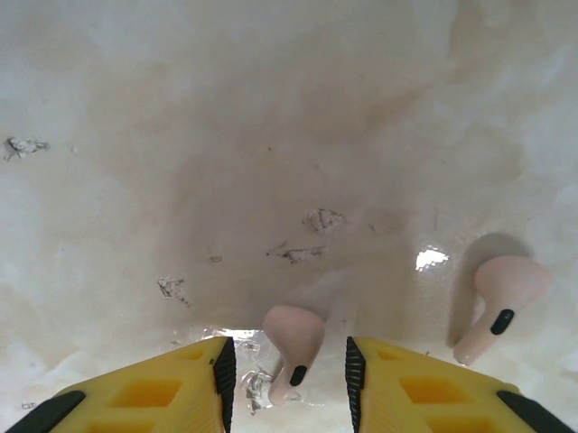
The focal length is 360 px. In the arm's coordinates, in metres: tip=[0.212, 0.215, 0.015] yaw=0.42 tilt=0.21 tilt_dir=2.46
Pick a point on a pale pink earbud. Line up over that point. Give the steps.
Pale pink earbud: pixel (292, 346)
Going straight down, the gripper lands at: (291, 354)
Error right in the image ≈ 0.000 m
Error up in the image ≈ 0.003 m
Image right, in the arm's axes = (cos(yaw), sin(yaw)) = (cos(0.42), sin(0.42)) = (0.913, 0.408)
Image up, in the arm's axes = (-sin(yaw), cos(yaw)) = (-0.408, 0.913)
Move = error right · image right + error up · image up = 0.000 · (0.913, 0.408) + 0.003 · (-0.408, 0.913) = (-0.001, 0.003) m
Goal = tip + move = (0.212, 0.215) + (-0.001, 0.003) = (0.211, 0.218) m
Length of the move = √((-0.001)² + 0.003²) = 0.003 m
Already lined up (within 0.02 m)? 0.003 < 0.02, so yes
